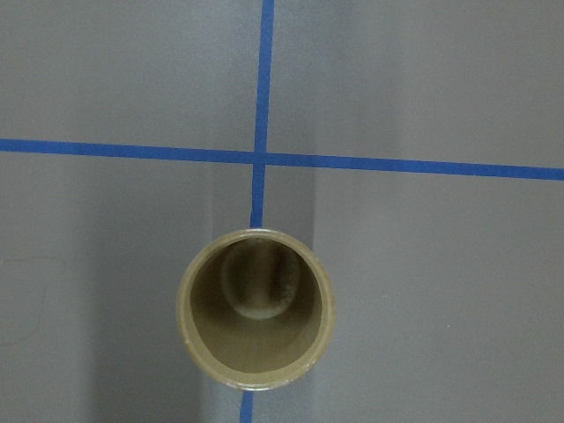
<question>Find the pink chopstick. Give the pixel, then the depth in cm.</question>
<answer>I don't see the pink chopstick anywhere in the frame.</answer>
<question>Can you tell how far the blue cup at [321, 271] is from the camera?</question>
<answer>I can't answer that: there isn't a blue cup in the photo.</answer>
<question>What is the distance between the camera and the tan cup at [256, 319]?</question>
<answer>Around 32.4 centimetres.</answer>
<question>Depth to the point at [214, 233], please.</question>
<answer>Around 33.5 centimetres.</answer>
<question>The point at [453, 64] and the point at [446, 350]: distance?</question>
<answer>Around 24.1 centimetres.</answer>
